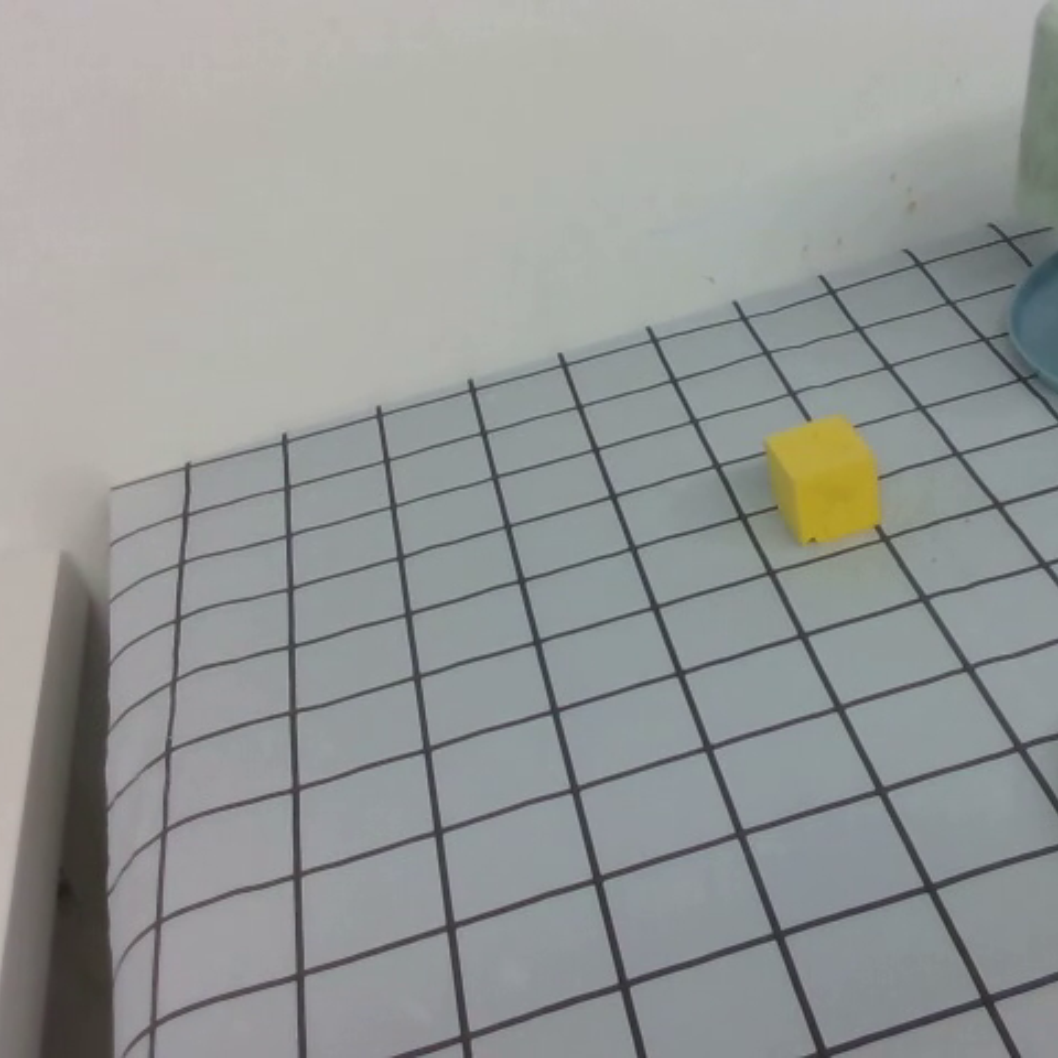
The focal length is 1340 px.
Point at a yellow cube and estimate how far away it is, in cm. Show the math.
Position in the image: (818, 461)
Endpoints: (807, 423), (842, 537)
Apparent size = sqrt((842 - 807)^2 + (537 - 423)^2) = 119 px
True size: about 4.9 cm
Distance = focal length * true size / apparent size = 1340 * 4.9 / 119 = 55.2 cm
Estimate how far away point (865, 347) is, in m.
0.67
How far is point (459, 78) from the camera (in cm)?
61.4
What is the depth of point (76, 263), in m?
0.61
